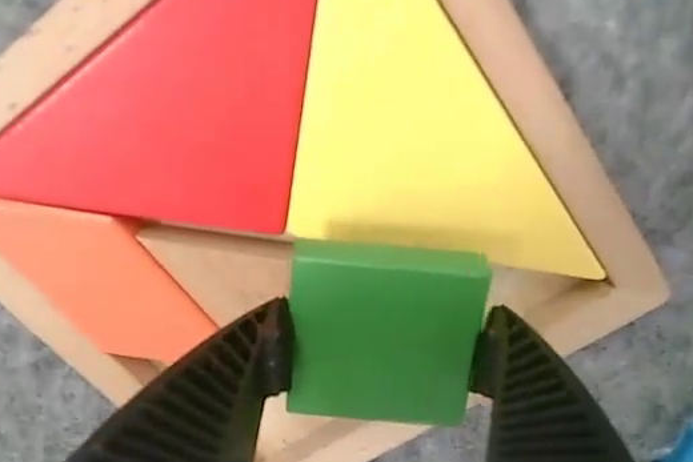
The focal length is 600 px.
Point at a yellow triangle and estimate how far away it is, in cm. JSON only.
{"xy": [413, 159], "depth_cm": 12.8}
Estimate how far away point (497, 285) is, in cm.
14.4
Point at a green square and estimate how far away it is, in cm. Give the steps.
Pixel: (387, 316)
Opposite edges: (294, 325), (475, 340)
Apparent size = √((475 - 294)² + (340 - 325)²) = 182 px
Actual size ≈ 3.5 cm
Distance = focal length · actual size / apparent size = 600 · 3.5 / 182 = 11.5 cm
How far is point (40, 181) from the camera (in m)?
0.130
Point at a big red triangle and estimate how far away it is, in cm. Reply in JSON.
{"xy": [173, 127], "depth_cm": 12.5}
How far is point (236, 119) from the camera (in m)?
0.125
